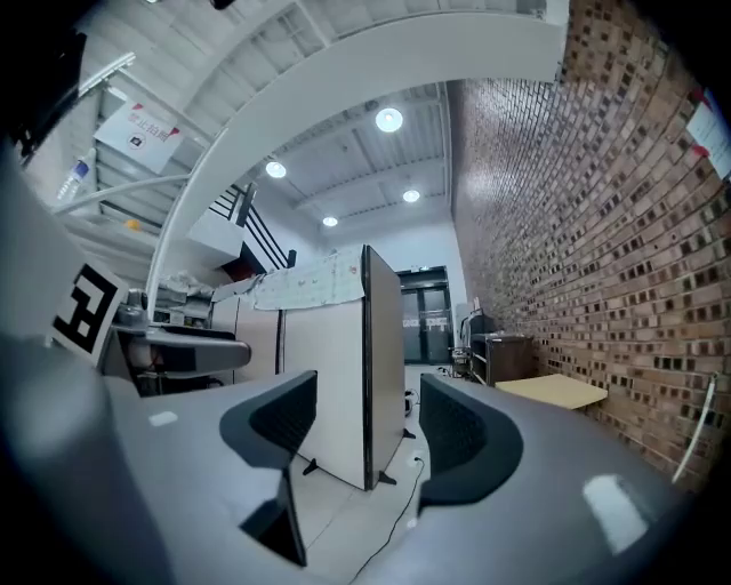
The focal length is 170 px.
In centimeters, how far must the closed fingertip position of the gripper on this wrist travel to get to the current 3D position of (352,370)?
104.6

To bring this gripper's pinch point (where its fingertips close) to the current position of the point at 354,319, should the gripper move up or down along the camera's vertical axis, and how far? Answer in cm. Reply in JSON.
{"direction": "down", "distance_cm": 13.7}

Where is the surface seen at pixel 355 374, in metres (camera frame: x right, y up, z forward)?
(-0.074, -0.530, 1.025)

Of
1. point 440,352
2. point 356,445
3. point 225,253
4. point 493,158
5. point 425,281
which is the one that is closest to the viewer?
point 356,445

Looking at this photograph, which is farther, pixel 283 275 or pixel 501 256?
pixel 501 256

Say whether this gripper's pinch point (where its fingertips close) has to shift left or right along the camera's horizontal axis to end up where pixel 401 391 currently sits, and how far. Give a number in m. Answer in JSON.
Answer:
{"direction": "right", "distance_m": 0.339}

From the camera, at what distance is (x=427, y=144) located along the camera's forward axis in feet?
11.812

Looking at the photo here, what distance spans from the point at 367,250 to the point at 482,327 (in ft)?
8.595

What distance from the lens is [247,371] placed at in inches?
62.23

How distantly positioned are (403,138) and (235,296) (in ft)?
16.032

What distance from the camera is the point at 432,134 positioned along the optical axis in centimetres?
326.9

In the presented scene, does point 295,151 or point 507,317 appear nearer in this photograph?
point 507,317

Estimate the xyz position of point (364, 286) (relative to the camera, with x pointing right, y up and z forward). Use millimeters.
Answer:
(-17, 25, 1137)

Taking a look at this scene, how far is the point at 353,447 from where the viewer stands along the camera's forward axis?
3.013ft

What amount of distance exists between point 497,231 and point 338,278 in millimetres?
2350

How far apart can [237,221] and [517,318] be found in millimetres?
4846

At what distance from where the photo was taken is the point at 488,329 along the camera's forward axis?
273.5 cm

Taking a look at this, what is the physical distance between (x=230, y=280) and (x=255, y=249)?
906 millimetres

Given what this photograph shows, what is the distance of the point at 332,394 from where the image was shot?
1.067 m

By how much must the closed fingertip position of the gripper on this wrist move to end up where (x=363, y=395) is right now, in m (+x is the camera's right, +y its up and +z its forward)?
(-0.016, -0.603, 0.868)

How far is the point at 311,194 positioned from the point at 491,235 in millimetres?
5586

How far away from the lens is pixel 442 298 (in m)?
5.097

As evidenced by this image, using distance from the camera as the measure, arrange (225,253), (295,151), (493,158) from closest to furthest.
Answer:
(493,158) → (225,253) → (295,151)

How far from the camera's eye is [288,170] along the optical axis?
14.042ft

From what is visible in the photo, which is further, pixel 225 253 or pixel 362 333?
pixel 225 253

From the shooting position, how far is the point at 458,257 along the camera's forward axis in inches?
199.92

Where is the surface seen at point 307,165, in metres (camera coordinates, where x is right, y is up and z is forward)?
(-1.699, 3.561, 4.170)
